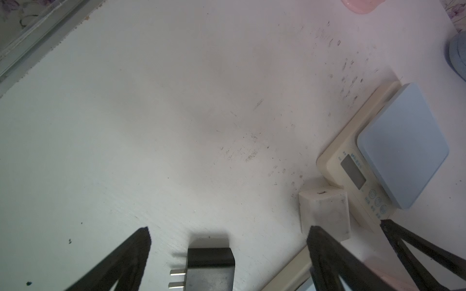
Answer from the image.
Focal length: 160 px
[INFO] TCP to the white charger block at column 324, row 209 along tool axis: 8.0 centimetres
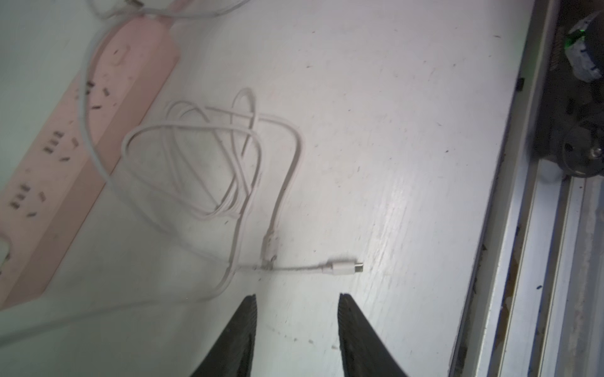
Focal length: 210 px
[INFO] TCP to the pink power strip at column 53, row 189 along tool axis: 7.2 centimetres
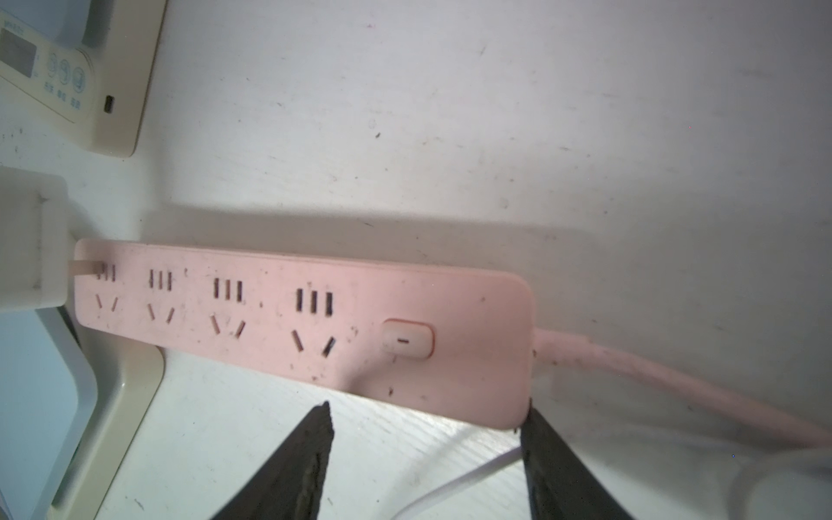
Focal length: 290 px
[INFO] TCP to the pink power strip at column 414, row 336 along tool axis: 0.9 centimetres
